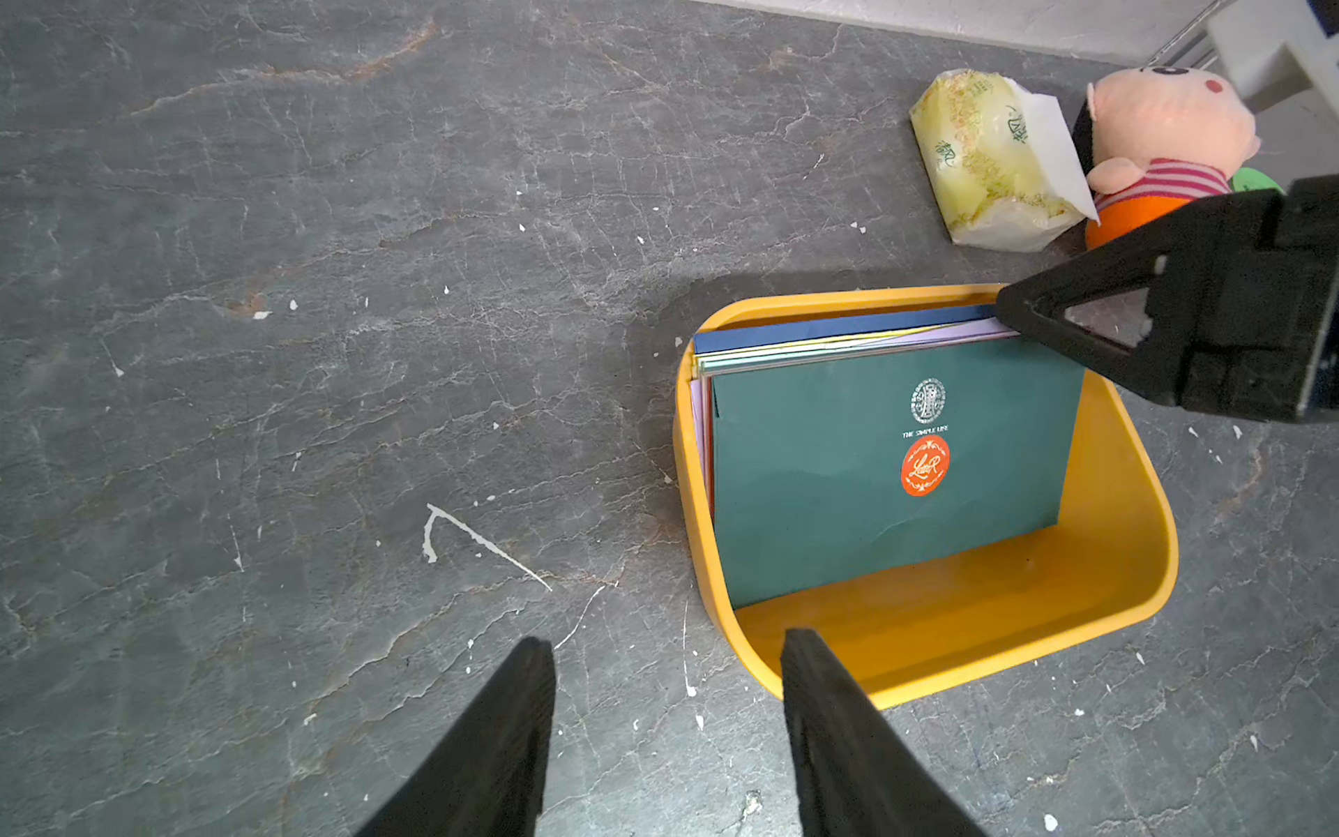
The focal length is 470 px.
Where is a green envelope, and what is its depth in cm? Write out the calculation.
Pixel: (830, 510)
Edge pixels: (887, 353), (913, 563)
Span in the image = √((913 - 887)² + (563 - 353)²) = 212 px
True span ≈ 10.5 cm
Distance from the camera = focal length × true span / span in the image = 470 × 10.5 / 212 = 23.3 cm
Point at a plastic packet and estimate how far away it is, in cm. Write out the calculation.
Pixel: (992, 132)
Edge pixels: (969, 69), (1032, 251)
Span in the image = √((1032 - 969)² + (251 - 69)²) = 193 px
True span ≈ 13.9 cm
Distance from the camera = focal length × true span / span in the image = 470 × 13.9 / 193 = 33.8 cm
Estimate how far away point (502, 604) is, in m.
0.215
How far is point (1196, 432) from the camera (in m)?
0.346
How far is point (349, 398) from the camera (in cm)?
23.1
